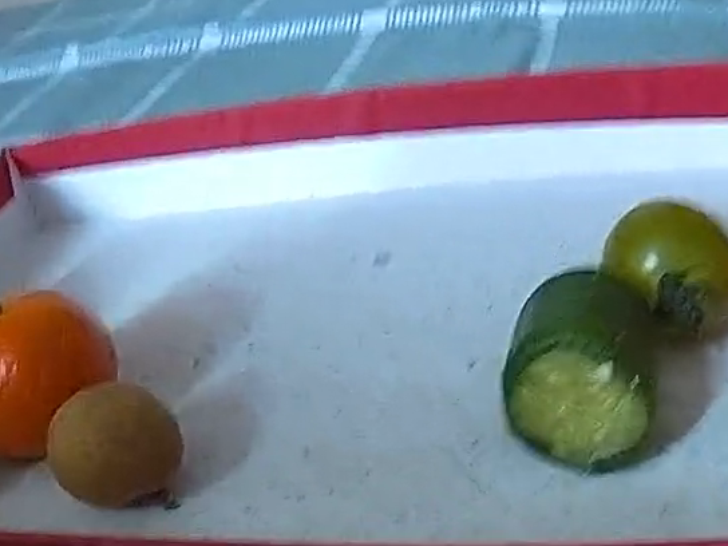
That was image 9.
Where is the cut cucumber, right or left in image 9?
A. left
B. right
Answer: B
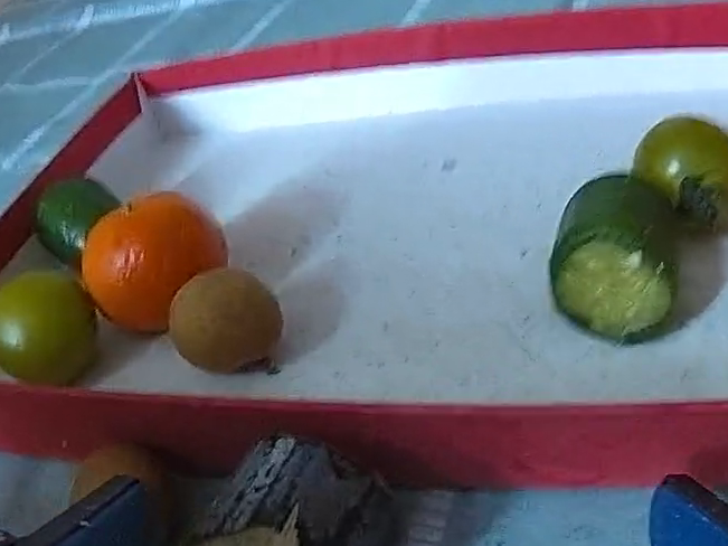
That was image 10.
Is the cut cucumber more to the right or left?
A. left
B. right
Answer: B
